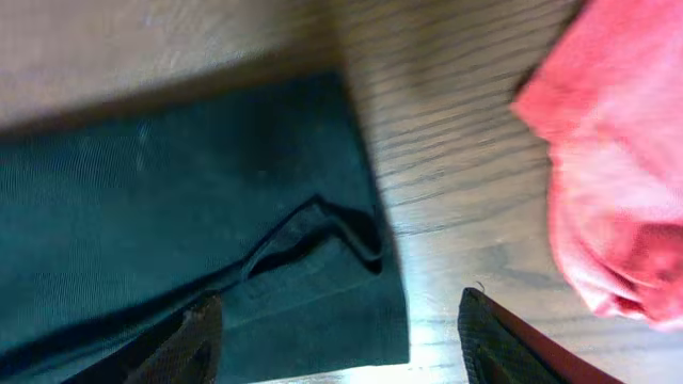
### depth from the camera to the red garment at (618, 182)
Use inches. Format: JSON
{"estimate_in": 5.7}

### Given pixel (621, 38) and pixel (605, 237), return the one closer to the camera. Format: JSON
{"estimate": "pixel (621, 38)"}

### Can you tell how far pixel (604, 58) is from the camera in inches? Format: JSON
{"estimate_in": 4.9}

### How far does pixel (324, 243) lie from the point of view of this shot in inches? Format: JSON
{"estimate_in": 6.3}

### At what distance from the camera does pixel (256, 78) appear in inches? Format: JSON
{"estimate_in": 5.2}

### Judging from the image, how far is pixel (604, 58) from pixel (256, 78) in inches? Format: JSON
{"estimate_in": 5.0}

